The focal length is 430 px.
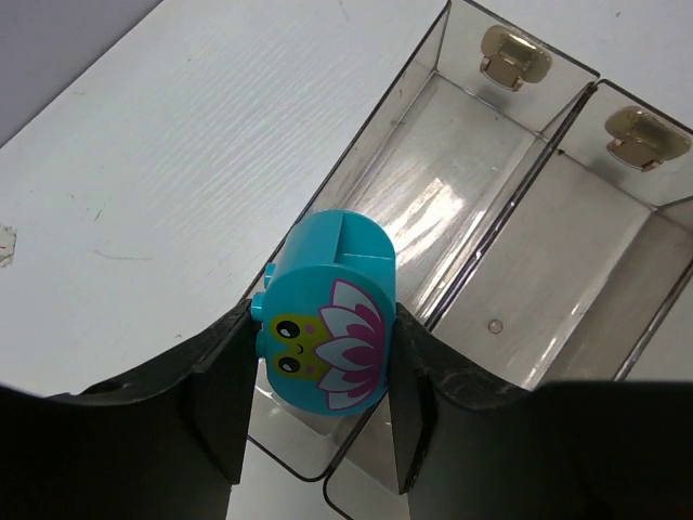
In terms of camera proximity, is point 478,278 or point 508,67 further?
point 478,278

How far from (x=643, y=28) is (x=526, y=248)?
0.154m

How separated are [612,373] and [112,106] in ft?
1.147

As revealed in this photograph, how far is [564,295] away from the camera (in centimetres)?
24.5

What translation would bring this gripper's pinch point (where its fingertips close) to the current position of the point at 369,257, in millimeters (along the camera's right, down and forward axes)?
(16, -19, -10)

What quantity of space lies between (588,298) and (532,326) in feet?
0.119

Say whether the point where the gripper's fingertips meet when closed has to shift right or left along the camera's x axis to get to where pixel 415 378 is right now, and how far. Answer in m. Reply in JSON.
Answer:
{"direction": "right", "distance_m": 0.021}

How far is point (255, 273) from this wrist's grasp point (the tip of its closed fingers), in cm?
12.1

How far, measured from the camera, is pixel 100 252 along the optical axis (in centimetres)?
27.0

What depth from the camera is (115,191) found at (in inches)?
10.74

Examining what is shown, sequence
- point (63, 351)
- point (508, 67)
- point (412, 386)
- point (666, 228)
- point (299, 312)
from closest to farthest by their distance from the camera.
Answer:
1. point (412, 386)
2. point (299, 312)
3. point (508, 67)
4. point (666, 228)
5. point (63, 351)

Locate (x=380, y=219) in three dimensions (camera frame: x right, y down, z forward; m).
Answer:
(0.026, -0.027, 0.258)

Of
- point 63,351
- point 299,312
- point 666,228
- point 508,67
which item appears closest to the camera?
point 299,312

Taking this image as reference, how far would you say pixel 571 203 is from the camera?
0.819ft

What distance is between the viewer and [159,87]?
0.909ft

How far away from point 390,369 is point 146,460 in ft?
0.260

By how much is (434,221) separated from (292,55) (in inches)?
5.51

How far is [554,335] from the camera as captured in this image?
243mm

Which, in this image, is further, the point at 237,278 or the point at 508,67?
the point at 237,278

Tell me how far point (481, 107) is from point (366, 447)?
215 mm

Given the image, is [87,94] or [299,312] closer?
[299,312]

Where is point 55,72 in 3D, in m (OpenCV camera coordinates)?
(-0.186, -0.126, 0.276)

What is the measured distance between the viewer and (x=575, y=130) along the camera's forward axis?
0.749 ft

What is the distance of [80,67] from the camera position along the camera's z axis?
28.4cm

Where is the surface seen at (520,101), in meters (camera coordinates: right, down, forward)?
(0.103, -0.092, 0.239)

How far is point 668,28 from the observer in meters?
0.255

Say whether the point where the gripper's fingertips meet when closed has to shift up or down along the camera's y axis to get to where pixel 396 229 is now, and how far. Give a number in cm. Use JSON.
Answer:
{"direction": "up", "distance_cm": 3.8}
